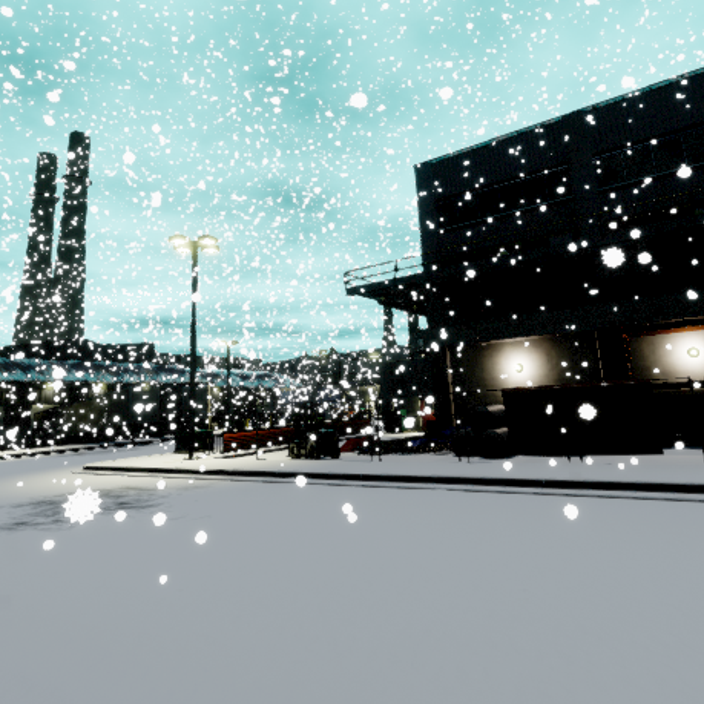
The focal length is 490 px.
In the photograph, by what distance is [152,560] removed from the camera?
8.06 m

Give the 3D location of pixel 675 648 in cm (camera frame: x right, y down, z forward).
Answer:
(272, 245, 432)

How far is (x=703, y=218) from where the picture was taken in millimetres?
16378

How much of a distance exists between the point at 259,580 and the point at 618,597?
425 centimetres

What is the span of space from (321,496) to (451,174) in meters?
19.4

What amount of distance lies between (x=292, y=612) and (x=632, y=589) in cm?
372

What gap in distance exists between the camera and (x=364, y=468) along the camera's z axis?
1546cm

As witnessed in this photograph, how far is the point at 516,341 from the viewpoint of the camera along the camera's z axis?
23.2 m

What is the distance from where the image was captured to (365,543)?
8183 millimetres

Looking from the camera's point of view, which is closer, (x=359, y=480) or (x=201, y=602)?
(x=201, y=602)

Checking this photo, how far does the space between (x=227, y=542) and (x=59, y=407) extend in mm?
44162

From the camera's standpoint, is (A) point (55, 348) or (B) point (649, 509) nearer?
(B) point (649, 509)

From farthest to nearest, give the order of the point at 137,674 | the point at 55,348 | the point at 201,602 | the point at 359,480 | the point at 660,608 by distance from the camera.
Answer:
the point at 55,348
the point at 359,480
the point at 201,602
the point at 660,608
the point at 137,674

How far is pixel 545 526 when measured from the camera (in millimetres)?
8432

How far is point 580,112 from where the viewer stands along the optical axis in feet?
70.9

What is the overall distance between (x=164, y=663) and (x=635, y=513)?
790 cm

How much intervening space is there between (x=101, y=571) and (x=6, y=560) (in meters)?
2.21

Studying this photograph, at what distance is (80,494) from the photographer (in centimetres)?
289

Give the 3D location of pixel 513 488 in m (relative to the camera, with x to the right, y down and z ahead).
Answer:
(3.75, 3.09, 11.64)

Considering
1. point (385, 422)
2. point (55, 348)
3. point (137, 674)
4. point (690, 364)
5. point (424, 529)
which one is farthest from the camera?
point (55, 348)

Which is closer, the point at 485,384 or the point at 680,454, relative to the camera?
the point at 680,454

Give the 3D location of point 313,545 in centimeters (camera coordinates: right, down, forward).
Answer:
(-59, 304, 829)

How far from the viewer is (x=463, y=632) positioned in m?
4.90
